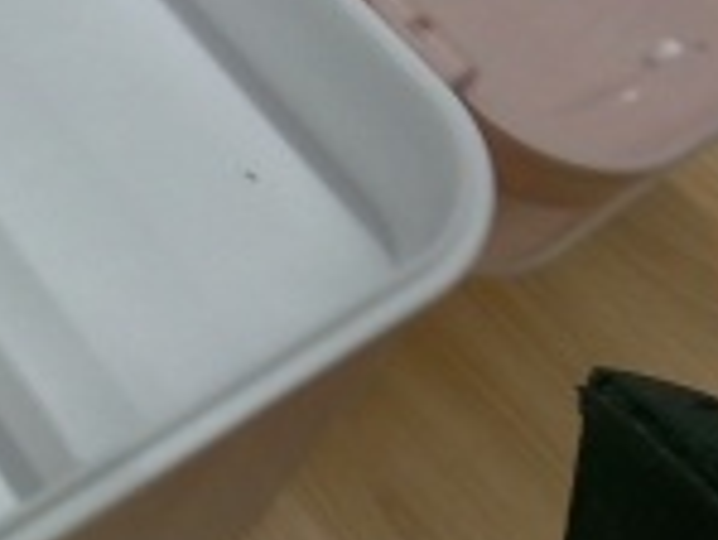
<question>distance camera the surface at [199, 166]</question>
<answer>That's 0.178 m.</answer>
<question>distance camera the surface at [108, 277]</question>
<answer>That's 0.164 m.</answer>
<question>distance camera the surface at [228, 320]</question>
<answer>That's 0.166 m.</answer>
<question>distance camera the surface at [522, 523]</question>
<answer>That's 0.278 m.</answer>
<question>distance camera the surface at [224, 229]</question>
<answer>That's 0.173 m.</answer>
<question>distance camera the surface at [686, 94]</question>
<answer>That's 0.241 m.</answer>
